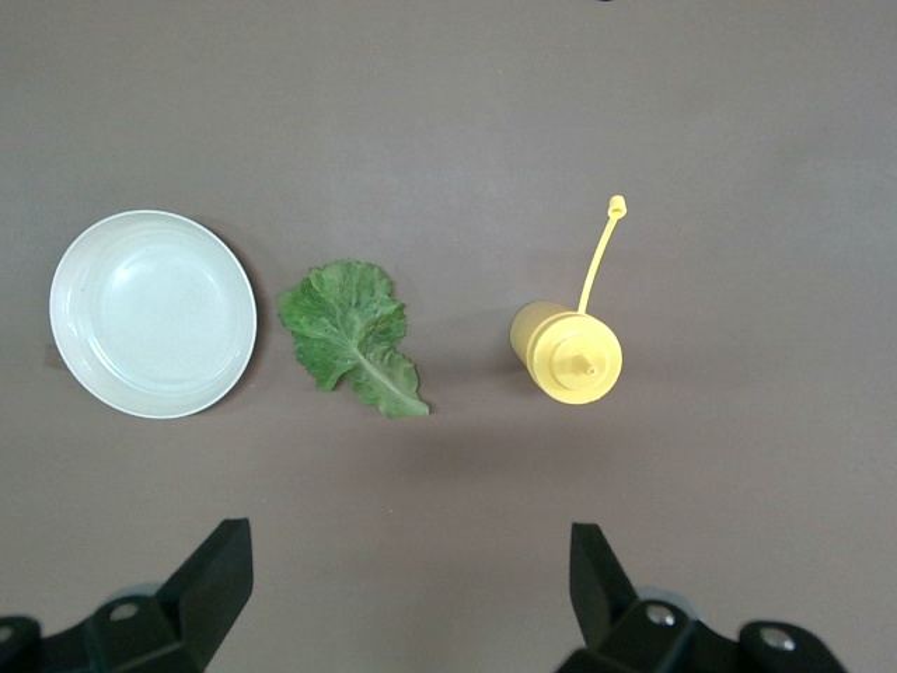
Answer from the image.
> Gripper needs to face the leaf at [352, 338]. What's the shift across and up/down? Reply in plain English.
Aligning the claw with the leaf at [352, 338] in the tool frame takes 8.0 centimeters left and 1.9 centimeters up.
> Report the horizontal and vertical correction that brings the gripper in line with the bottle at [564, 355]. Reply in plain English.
Lining up the fingers on the bottle at [564, 355] means moving them 8.7 centimeters right and 2.6 centimeters up.
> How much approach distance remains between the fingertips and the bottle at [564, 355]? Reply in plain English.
In the gripper's forward direction, the gap from the tips to the bottle at [564, 355] measures 20.1 centimeters.
